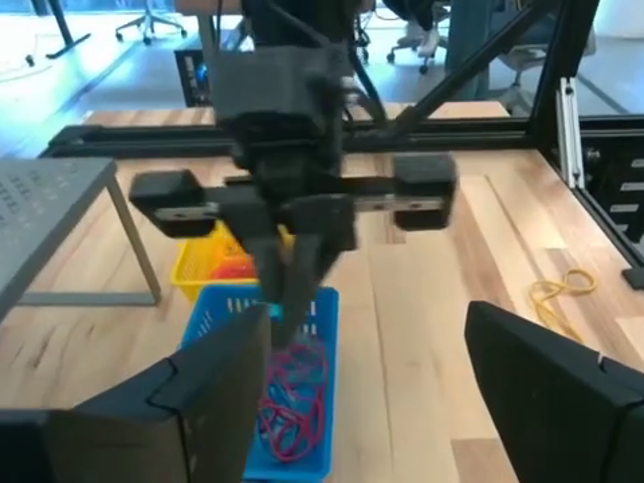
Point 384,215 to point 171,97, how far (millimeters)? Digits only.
2897
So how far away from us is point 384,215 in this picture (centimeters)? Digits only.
53.1
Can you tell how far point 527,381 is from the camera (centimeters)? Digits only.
7.9
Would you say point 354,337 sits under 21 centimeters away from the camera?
No.
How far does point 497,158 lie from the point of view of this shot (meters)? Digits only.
0.629
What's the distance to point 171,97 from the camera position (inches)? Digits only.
119.1
